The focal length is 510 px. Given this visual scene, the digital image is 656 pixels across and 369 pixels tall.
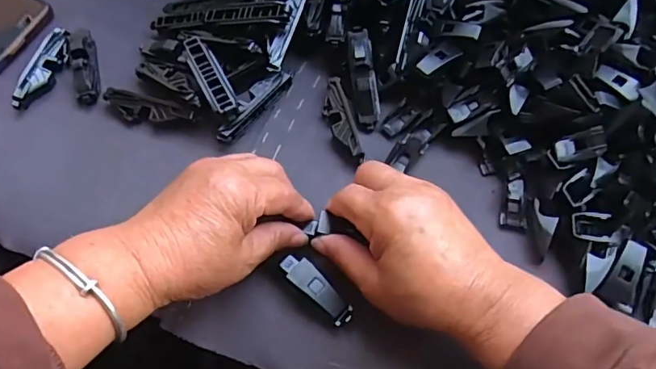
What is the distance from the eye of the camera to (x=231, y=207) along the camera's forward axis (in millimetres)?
282

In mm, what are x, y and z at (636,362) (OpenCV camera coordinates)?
(140, 81, 232)

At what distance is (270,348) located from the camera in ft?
1.09

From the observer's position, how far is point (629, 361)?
0.23 m

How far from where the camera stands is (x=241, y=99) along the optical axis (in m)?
0.40

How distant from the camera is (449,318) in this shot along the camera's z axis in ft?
0.89

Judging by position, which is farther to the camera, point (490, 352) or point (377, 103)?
point (377, 103)

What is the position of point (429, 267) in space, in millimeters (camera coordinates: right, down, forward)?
(54, 44, 270)

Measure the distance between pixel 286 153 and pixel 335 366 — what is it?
0.16m

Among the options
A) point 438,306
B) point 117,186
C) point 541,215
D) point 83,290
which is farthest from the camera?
point 117,186

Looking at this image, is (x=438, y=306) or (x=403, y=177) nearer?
(x=438, y=306)

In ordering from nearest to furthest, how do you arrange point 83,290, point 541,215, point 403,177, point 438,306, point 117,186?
point 83,290 → point 438,306 → point 403,177 → point 541,215 → point 117,186

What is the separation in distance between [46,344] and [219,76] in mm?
229

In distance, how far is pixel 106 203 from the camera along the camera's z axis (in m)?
0.39

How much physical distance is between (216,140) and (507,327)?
24.7 cm

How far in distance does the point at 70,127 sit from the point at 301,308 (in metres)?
0.24

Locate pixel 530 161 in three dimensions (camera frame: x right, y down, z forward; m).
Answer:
(0.148, -0.017, 0.371)

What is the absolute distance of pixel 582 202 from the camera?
1.107 feet

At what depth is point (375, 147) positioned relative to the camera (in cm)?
39.7

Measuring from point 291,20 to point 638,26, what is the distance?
0.27 metres

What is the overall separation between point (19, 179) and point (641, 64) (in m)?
0.47

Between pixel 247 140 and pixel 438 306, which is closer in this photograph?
pixel 438 306

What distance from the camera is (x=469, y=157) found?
0.38m
